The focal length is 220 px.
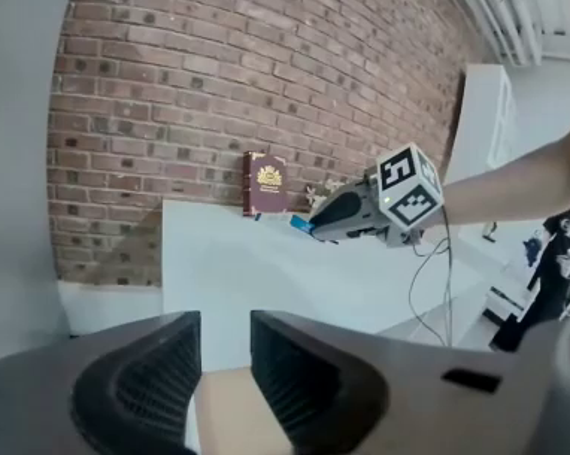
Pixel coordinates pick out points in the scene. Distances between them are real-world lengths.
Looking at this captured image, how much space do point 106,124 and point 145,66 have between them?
0.218 metres

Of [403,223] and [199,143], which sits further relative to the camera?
[199,143]

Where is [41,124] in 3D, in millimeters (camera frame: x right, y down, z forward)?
(-600, -252, 312)

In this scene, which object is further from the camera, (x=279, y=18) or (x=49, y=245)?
(x=279, y=18)

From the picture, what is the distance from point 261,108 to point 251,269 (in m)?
0.562

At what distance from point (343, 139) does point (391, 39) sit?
586 millimetres

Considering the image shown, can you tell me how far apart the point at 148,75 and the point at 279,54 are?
459 mm

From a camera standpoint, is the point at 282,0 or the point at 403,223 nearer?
the point at 403,223

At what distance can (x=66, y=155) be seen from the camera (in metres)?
0.452

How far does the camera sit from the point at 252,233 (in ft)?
2.147

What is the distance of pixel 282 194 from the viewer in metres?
0.820

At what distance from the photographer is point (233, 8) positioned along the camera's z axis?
51.4 cm

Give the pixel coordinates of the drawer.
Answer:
(240, 449)

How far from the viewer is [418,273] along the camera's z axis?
742 mm

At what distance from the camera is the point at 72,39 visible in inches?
12.33

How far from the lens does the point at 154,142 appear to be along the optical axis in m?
0.588

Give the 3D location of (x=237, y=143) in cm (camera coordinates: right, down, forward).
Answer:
(-15.6, -29.2, 73.7)

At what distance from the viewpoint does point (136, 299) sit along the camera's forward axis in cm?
77.5
